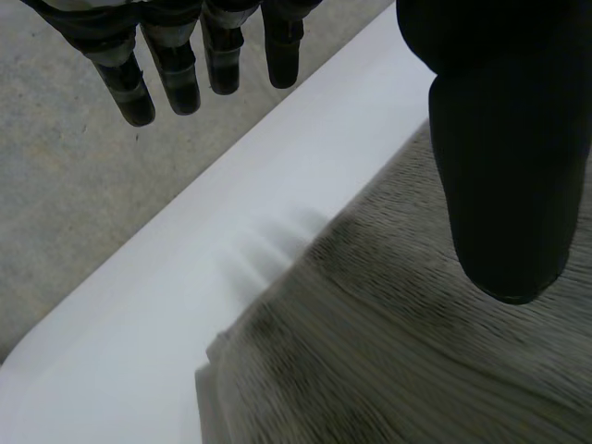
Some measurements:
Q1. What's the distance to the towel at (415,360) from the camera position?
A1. Roughly 164 mm from the viewpoint.

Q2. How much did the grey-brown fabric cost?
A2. I can't tell from the photo how much the fabric cost.

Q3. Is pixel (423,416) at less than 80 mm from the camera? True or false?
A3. false

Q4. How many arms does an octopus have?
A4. An octopus has eight arms.

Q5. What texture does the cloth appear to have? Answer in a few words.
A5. Soft and fuzzy, with smoother bands

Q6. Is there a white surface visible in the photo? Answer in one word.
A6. Yes

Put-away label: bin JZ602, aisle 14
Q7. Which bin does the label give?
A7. The label gives bin JZ602.

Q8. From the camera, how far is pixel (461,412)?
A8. About 139 mm.

